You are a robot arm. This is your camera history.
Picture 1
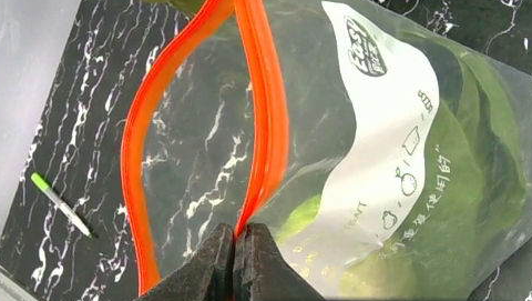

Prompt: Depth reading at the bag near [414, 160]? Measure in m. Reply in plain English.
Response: The bag near [414, 160] sits about 0.185m away.

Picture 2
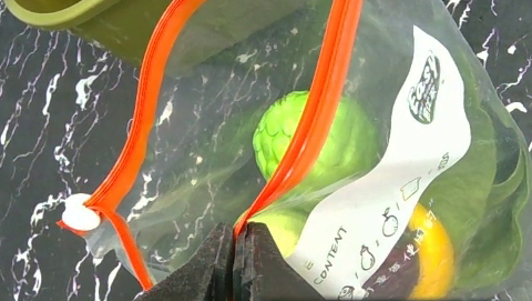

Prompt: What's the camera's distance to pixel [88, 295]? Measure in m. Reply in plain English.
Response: It's about 0.483m away.

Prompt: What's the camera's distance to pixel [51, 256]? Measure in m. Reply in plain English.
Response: The camera is 0.517m from pixel [51, 256].

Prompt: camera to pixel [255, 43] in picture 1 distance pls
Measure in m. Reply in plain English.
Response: It's about 0.159m away.

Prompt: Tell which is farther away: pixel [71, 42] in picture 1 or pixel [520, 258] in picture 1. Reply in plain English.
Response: Looks like pixel [71, 42] in picture 1.

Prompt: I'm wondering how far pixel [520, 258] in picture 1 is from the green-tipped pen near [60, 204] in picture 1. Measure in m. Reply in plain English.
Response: Roughly 0.569m in a straight line.

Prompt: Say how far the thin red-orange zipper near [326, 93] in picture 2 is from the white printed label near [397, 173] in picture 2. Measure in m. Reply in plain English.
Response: Looks like 0.043m.

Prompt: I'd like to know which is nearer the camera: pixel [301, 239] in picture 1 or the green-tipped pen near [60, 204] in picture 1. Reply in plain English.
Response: I'd say pixel [301, 239] in picture 1.

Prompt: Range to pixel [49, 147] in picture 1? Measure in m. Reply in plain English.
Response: Somewhere near 0.720m.

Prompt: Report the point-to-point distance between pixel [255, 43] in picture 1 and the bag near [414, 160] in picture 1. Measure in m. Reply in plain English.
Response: Approximately 0.076m.

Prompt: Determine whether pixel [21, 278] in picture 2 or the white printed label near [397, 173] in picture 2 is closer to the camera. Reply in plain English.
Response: The white printed label near [397, 173] in picture 2.

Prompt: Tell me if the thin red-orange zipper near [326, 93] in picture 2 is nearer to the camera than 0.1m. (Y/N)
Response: N.

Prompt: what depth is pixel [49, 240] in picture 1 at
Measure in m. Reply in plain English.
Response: 0.667m.

